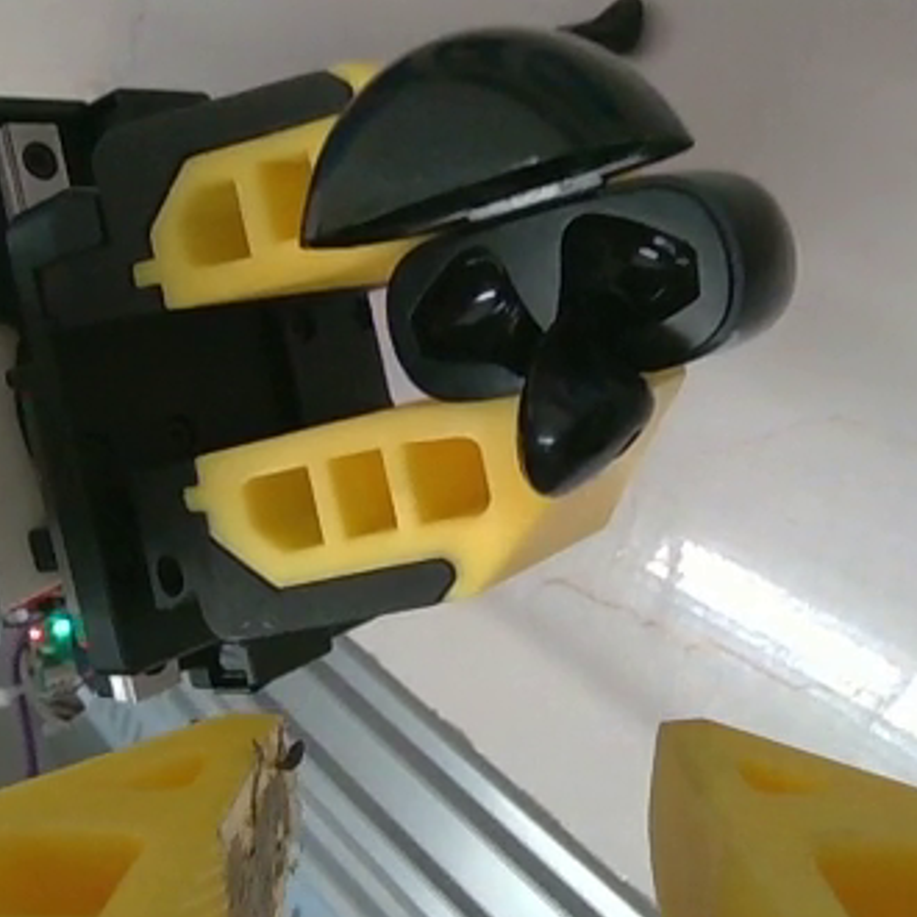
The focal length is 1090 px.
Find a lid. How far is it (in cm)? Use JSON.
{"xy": [496, 123], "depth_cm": 10.5}
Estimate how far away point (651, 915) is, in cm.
29.8
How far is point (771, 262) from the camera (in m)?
0.11
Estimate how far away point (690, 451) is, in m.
0.29
